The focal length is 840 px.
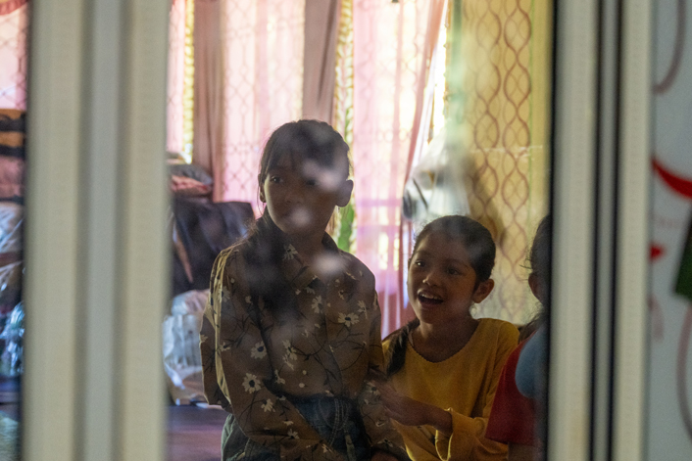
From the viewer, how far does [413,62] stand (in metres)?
1.16

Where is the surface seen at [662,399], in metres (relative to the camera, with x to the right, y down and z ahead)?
(0.42, 0.22, 1.09)

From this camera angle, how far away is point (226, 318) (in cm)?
99

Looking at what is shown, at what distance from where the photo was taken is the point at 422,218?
1131 mm

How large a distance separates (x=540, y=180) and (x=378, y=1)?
0.34 metres

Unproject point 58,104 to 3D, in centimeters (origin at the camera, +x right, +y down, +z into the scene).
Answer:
(-28, -12, 82)

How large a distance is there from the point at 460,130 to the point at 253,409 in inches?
18.6

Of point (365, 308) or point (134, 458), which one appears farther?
point (365, 308)

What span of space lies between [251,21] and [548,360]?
57cm

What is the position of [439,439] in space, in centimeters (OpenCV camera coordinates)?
(12, 27, 109)

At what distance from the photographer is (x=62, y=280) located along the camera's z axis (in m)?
0.82

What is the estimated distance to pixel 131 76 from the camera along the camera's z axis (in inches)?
33.4

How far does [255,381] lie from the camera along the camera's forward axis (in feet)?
3.30

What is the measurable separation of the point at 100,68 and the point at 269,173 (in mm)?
253

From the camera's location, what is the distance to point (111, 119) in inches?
33.2

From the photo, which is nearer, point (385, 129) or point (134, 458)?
point (134, 458)

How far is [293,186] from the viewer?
3.40 ft

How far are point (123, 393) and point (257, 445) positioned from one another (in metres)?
0.22

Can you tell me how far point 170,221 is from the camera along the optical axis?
35.5 inches

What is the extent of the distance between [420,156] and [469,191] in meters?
0.08
